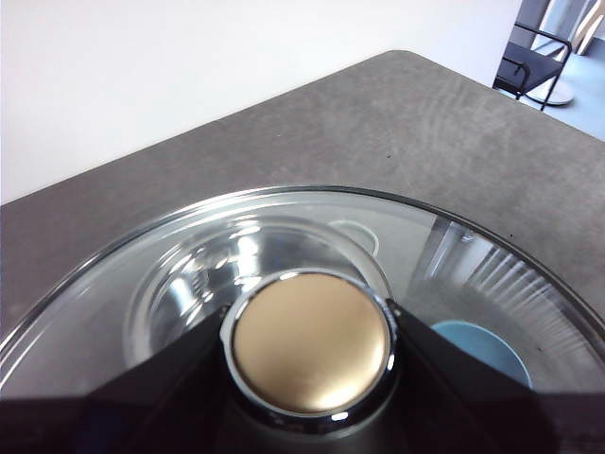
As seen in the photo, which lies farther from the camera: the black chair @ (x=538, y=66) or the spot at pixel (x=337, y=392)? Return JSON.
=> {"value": "black chair @ (x=538, y=66)"}
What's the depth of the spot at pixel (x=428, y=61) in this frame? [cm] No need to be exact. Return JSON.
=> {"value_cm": 104}
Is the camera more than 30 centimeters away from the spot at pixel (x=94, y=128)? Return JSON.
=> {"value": true}
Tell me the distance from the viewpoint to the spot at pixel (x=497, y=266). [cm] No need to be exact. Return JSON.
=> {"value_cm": 19}
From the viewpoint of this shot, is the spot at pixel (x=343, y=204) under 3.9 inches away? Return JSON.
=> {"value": false}
